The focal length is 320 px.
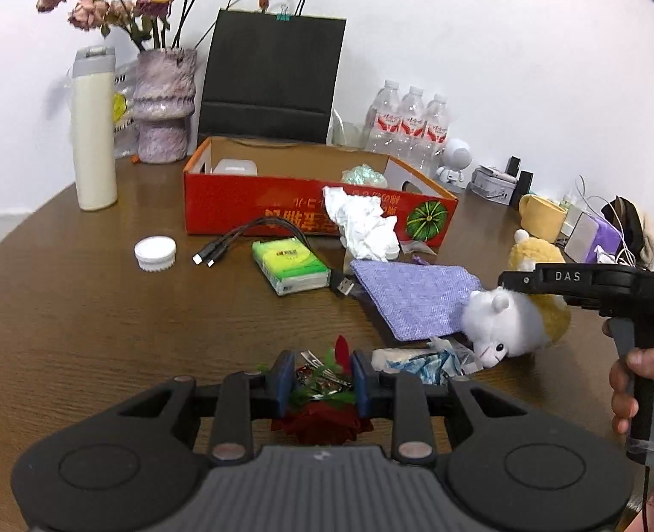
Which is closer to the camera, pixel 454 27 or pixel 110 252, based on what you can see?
pixel 110 252

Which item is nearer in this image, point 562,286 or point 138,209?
point 562,286

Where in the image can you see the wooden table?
(69, 326)

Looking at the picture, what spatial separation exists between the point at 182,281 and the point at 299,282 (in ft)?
0.340

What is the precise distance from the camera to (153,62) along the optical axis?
43.3 cm

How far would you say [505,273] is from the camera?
226mm

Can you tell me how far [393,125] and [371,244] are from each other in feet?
1.523

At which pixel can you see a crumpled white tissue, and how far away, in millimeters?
(363, 224), 293 millimeters

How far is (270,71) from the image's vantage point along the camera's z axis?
50.8cm

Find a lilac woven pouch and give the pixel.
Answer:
(414, 296)

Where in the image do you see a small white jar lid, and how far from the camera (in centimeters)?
(155, 253), 25.8 centimeters

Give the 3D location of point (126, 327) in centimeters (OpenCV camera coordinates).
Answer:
(-14.8, 4.4, 19.9)

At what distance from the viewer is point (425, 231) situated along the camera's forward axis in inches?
15.31

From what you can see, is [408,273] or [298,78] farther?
[298,78]

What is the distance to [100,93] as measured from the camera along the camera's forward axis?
278mm

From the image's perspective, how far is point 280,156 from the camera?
0.511m

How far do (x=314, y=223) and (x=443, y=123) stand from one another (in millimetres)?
517

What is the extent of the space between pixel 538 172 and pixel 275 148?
2.642 feet

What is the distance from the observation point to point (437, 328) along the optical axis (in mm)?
239

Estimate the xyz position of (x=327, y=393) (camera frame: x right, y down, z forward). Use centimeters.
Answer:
(0.0, 5.7, 13.4)

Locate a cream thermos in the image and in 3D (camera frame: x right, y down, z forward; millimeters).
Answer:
(93, 130), at (-294, -176, 297)

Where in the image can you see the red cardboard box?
(308,198)

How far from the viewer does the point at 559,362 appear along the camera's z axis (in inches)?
9.60
